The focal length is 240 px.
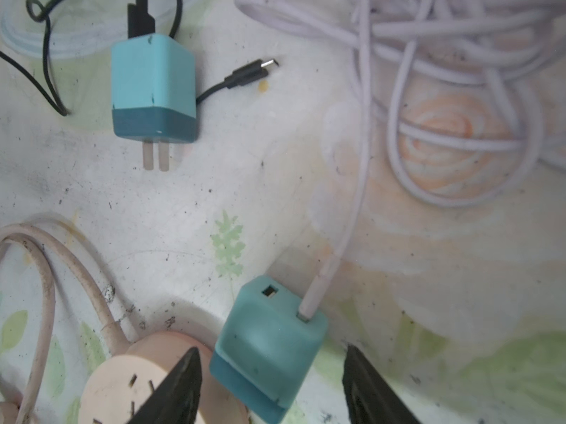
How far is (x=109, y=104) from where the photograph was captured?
0.167 m

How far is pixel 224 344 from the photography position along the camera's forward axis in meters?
0.107

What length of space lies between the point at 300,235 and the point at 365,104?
0.208 ft

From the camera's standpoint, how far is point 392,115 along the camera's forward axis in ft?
0.344

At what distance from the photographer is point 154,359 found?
115 mm

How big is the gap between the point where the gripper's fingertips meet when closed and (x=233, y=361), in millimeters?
25

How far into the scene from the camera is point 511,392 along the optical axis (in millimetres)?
94

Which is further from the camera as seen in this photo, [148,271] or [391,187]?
[148,271]

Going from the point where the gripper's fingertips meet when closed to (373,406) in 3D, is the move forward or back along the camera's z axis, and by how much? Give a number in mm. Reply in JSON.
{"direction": "back", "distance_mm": 26}

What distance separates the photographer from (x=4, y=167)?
20.9 cm

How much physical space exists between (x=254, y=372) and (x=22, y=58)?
303 mm

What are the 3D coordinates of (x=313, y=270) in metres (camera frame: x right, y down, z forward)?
(0.015, 0.028, 0.119)

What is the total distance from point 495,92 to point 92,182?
0.232m

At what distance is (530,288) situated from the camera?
9.4 centimetres

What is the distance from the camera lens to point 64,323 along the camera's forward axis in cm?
17.9

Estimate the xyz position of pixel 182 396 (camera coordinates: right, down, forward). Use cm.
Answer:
(-3.2, 5.4, 7.1)

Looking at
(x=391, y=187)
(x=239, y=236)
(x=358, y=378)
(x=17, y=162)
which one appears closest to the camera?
(x=358, y=378)

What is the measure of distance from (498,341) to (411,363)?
0.033m

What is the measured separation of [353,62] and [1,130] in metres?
0.308

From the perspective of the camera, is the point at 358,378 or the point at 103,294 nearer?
the point at 358,378

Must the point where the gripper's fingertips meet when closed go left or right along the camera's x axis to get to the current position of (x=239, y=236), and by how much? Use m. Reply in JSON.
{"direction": "left", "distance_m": 0.021}

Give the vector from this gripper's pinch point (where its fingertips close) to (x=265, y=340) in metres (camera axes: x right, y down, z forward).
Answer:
(-0.004, -0.003, 0.007)

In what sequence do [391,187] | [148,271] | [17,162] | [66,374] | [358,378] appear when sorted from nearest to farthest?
[358,378], [391,187], [148,271], [66,374], [17,162]

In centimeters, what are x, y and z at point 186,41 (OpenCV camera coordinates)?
(-6.0, -9.8, 14.8)

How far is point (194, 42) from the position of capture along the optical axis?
0.478ft

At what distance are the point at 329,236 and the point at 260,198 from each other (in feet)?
0.135

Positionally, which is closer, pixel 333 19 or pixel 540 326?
pixel 540 326
